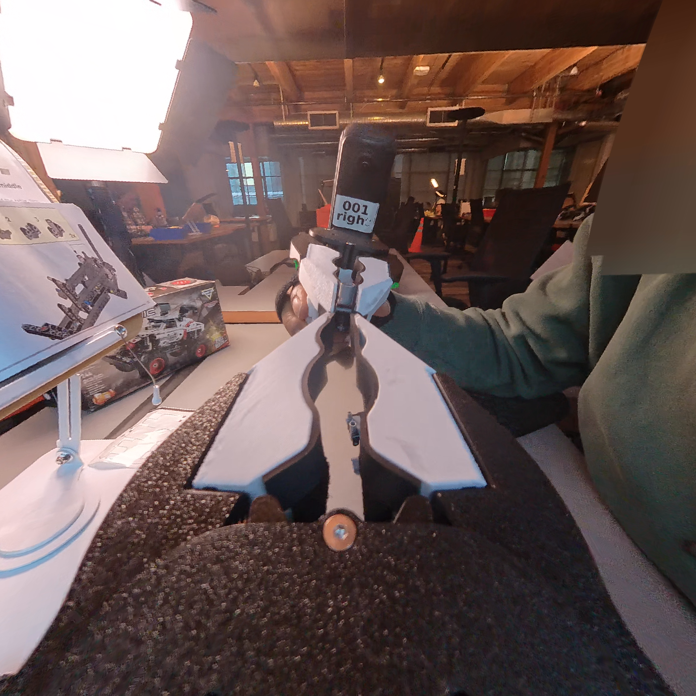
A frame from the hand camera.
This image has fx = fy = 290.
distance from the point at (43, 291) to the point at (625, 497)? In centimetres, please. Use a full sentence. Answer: Going straight from the point at (43, 291) to the point at (625, 497) covers 53.5 cm.
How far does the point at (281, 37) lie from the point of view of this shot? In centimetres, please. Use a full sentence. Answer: Relative to the camera, the point at (281, 37) sits at a depth of 323.8 cm.
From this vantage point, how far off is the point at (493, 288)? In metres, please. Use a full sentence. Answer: The point at (493, 288) has a depth from the camera of 1.108 m.
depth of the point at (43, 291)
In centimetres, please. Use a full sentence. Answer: The z-distance from the camera to the point at (43, 291) is 24.4 cm.
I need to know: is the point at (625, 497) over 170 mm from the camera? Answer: Yes.
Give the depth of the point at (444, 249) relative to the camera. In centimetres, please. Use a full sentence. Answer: The z-distance from the camera to the point at (444, 249) is 496.6 cm.
